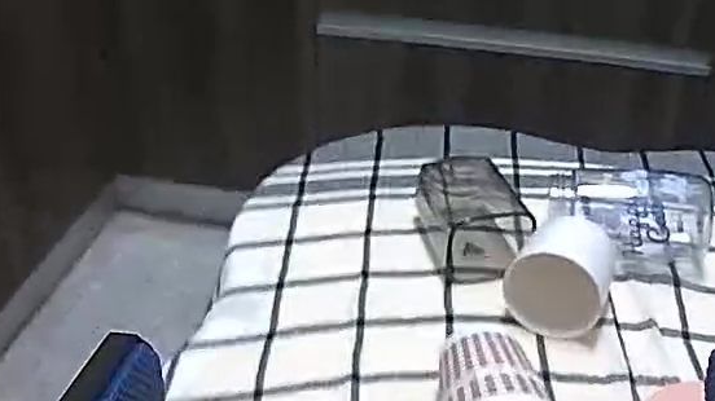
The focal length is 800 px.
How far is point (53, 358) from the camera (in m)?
1.082
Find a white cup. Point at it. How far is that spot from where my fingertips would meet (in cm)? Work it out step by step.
Where the fingertips would meet: pixel (434, 336), depth ≈ 13.1 cm
White cup: pixel (555, 289), depth ≈ 50.9 cm
Ahead = object depth - fingertip depth = 50.9 - 13.1 = 37.8 cm
Right of the fingertips ≈ 7.8 cm
Down from the fingertips ≈ 7.0 cm
Straight-line distance = √(ahead² + right² + down²) = √(37.8² + 7.8² + 7.0²) = 39.2 cm
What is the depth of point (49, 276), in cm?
118.6
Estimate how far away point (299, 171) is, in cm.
69.5
